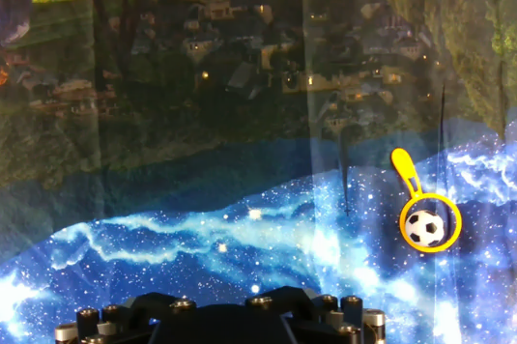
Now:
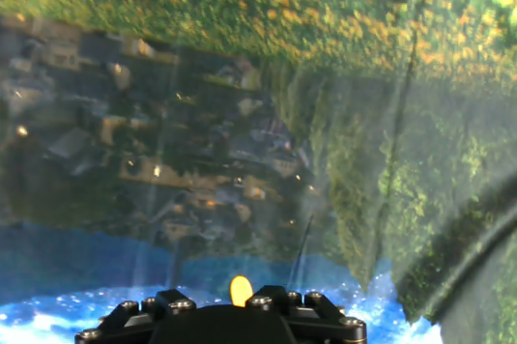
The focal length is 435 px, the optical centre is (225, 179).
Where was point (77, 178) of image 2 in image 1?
[253, 101]
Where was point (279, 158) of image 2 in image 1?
[405, 46]
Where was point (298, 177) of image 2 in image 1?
[425, 57]
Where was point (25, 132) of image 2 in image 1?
[207, 75]
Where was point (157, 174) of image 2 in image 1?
[311, 83]
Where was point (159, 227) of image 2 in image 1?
[323, 124]
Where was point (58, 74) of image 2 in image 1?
[220, 25]
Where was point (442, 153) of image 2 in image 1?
out of view
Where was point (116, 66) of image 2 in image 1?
[260, 6]
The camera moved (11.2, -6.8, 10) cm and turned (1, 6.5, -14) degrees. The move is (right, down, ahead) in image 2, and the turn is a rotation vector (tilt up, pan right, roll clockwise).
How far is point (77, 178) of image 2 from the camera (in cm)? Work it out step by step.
In image 1: (253, 101)
Lens distortion: small
With the camera's turn undone = (253, 101) rotated by (-1, -6.5, 14) degrees = (221, 112)
Parallax in x = 221 - 77 = 144 px
Pixels from centre = 221 - 225 = -4 px
Depth = (focal length · move right - pixels from centre · move ahead) / parallax = (435 · 11.2 - (-4) · 10) / 144 = (4872 - (-40)) / 144 = 4912 / 144 = 34.1 cm
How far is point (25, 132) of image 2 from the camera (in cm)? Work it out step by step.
In image 1: (207, 75)
Lens distortion: small
With the camera's turn undone = (207, 75) rotated by (-1, -6.5, 14) degrees = (183, 75)
Parallax in x = 183 - 25 = 158 px
Pixels from centre = 183 - 225 = -42 px
Depth = (focal length · move right - pixels from centre · move ahead) / parallax = (435 · 11.2 - (-42) · 10) / 158 = (4872 - (-420)) / 158 = 5292 / 158 = 33.5 cm
